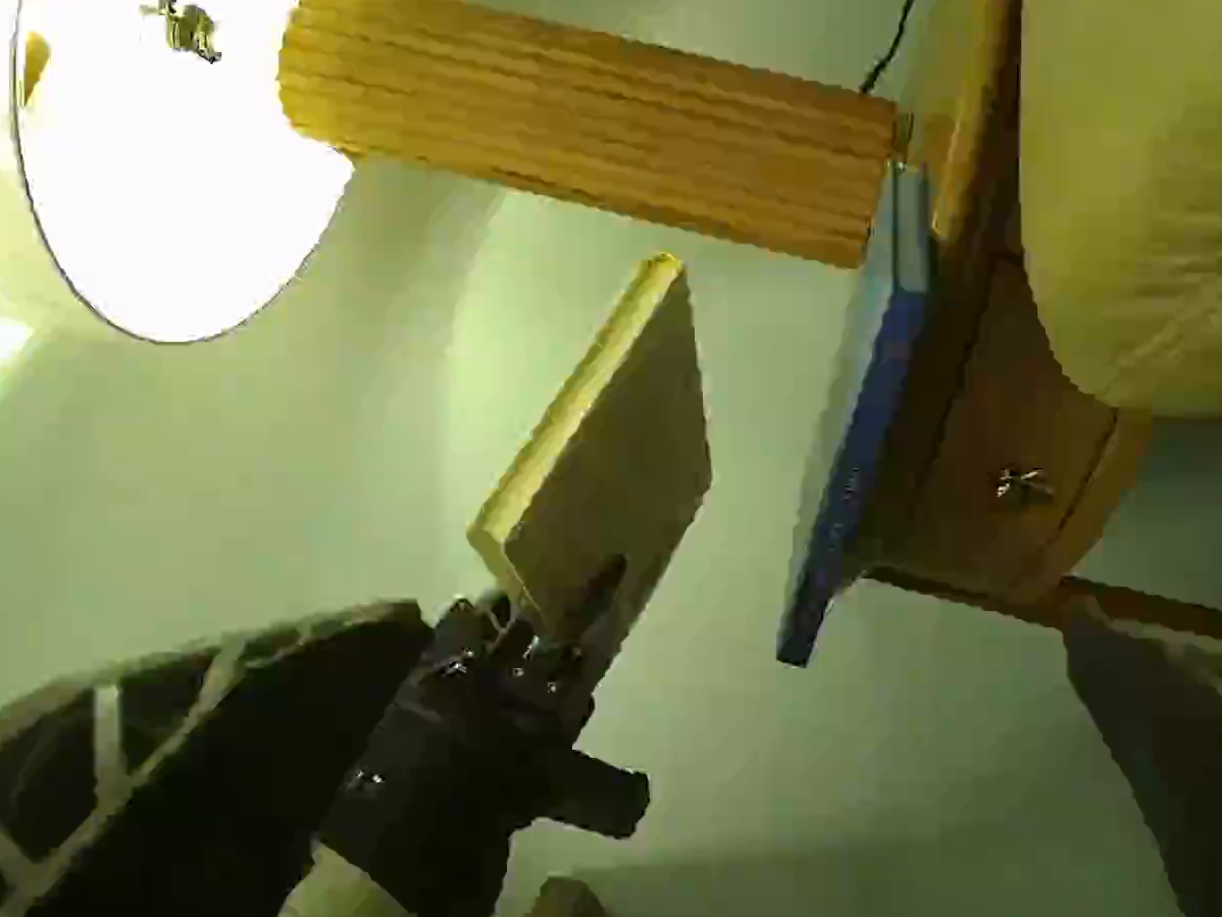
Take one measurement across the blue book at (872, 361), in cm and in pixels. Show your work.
Real span ≈ 24.0 cm
Endpoints: (792, 664), (923, 173)
Span in the image = sqrt((923 - 792)^2 + (664 - 173)^2) = 508 px
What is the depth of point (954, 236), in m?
0.432
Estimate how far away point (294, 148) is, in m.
0.905
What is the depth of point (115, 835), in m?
0.067
